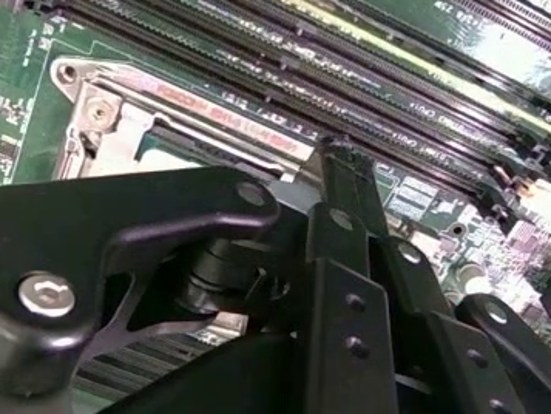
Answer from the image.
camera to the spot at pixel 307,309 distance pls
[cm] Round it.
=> 9cm
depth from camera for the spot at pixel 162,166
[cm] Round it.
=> 18cm
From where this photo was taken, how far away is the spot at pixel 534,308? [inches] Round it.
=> 8in
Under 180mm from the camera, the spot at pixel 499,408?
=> yes
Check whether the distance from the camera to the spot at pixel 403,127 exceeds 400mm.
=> no
